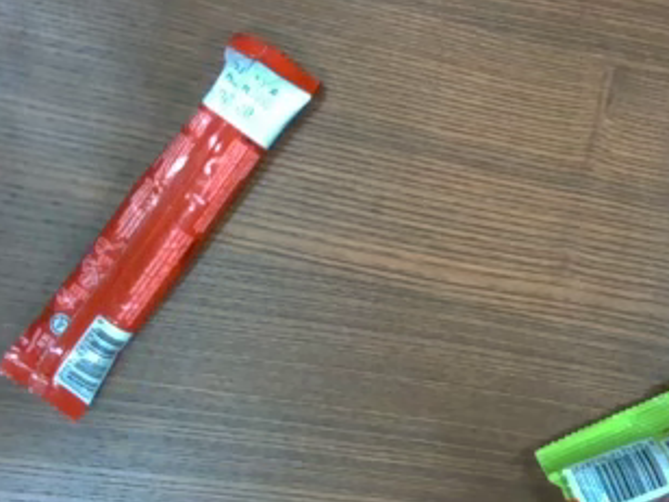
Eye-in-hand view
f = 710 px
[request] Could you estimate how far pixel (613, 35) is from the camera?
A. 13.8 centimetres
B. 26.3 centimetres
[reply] B
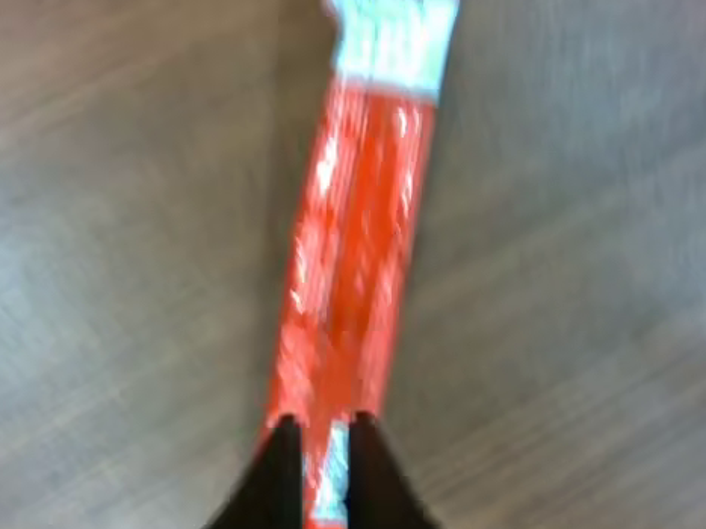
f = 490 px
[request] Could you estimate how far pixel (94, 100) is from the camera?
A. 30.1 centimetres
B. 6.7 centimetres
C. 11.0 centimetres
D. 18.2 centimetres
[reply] C
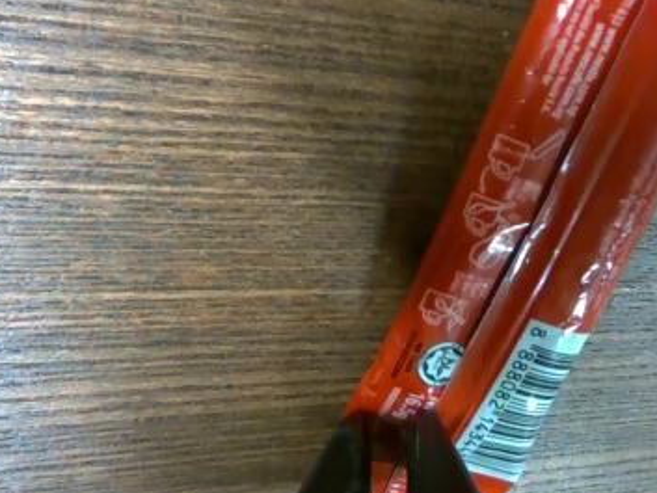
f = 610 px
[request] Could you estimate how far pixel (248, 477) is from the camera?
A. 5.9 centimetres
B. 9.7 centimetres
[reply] B
